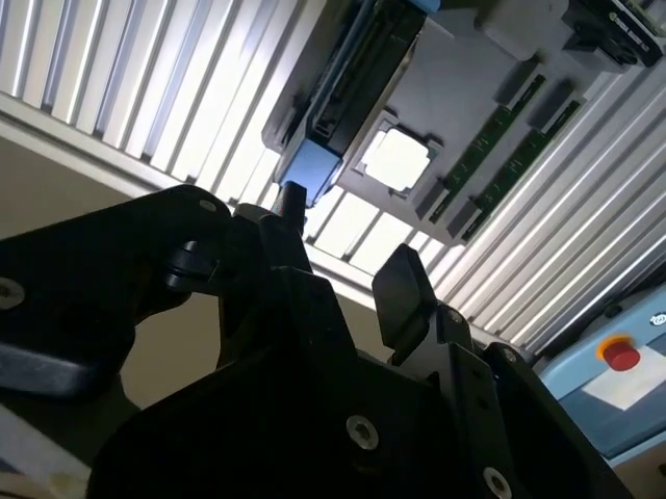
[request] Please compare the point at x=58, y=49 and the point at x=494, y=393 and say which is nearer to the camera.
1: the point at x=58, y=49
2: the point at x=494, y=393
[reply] 2: the point at x=494, y=393
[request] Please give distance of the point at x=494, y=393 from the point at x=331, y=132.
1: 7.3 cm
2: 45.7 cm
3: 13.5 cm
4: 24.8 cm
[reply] 3: 13.5 cm
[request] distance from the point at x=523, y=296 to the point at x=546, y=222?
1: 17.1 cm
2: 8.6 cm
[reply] 2: 8.6 cm
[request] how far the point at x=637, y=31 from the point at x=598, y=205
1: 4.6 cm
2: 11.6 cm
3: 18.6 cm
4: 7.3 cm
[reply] 3: 18.6 cm
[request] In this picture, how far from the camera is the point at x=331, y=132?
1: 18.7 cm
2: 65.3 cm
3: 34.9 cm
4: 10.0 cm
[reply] 1: 18.7 cm
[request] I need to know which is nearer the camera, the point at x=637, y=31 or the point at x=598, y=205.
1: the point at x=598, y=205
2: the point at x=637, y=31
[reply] 2: the point at x=637, y=31
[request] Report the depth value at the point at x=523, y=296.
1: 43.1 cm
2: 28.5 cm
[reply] 1: 43.1 cm
